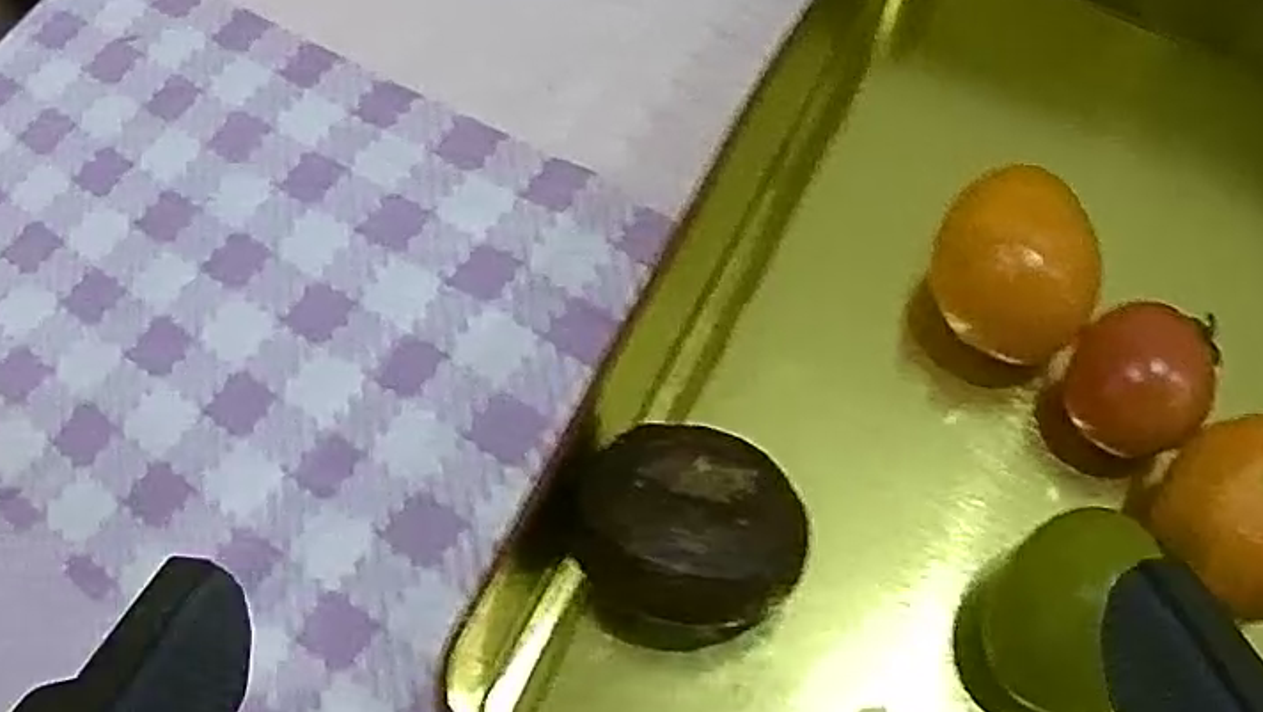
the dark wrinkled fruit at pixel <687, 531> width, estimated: 4.0 centimeters
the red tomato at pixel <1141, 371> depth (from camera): 19.7 centimeters
